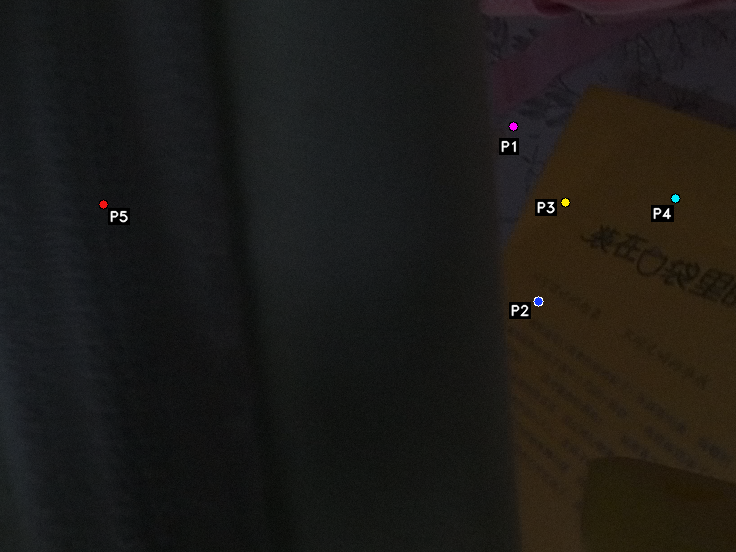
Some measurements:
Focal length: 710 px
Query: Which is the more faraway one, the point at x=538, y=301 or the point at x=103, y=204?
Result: I think the point at x=538, y=301.
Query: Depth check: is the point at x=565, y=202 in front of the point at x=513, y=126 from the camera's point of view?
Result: Yes
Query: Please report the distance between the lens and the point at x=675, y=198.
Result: About 0.236 m.
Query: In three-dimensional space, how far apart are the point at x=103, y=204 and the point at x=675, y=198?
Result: Best guess: 0.223 m.
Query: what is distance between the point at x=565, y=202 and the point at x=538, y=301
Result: approx 0.038 m
